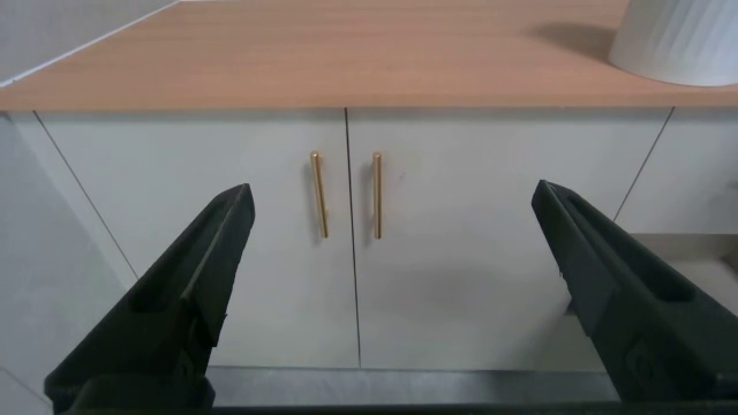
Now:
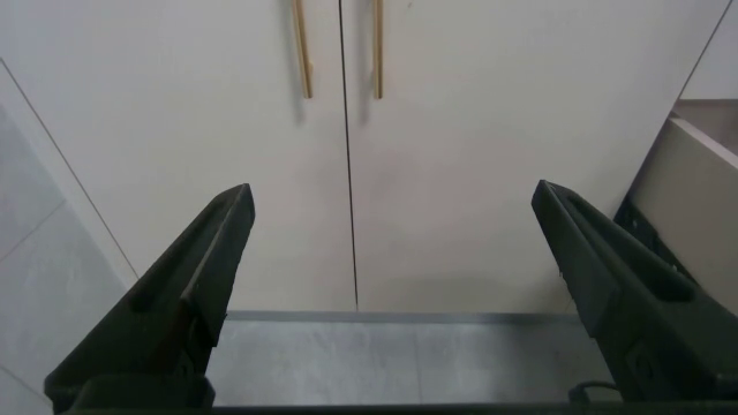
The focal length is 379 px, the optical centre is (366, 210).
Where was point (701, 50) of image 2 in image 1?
[622, 203]
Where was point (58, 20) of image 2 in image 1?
[139, 187]
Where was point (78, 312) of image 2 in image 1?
hidden
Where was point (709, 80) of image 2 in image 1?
[631, 219]
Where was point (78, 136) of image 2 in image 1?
[143, 253]
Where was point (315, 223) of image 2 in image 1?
[327, 307]
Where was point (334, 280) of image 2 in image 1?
[342, 344]
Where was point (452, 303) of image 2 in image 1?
[440, 360]
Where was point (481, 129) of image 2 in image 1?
[458, 249]
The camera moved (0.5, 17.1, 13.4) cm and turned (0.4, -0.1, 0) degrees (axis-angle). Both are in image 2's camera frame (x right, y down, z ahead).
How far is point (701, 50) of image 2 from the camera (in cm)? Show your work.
In image 1: (622, 203)
Lens distortion: small
With the camera's turn undone = (622, 203) rotated by (-0.4, 0.1, 0) degrees = (623, 206)
Parallax in y = 206 - 50 = 156 px
Pixels from centre = 206 - 210 = -4 px
Depth = (focal length × move down - pixels from centre × move ahead) / parallax = (379 × 17.1 - (-4) × 13.4) / 156 = (6480.9 - (-53.6)) / 156 = 6534.5 / 156 = 41.9 cm
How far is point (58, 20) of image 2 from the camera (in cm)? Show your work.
In image 1: (139, 187)
Lens distortion: small
With the camera's turn undone = (139, 187) rotated by (-0.4, 0.1, 0) degrees = (140, 190)
Parallax in y = 190 - 20 = 170 px
Pixels from centre = 190 - 210 = -20 px
Depth = (focal length × move down - pixels from centre × move ahead) / parallax = (379 × 17.1 - (-20) × 13.4) / 170 = (6480.9 - (-268)) / 170 = 6748.9 / 170 = 39.7 cm
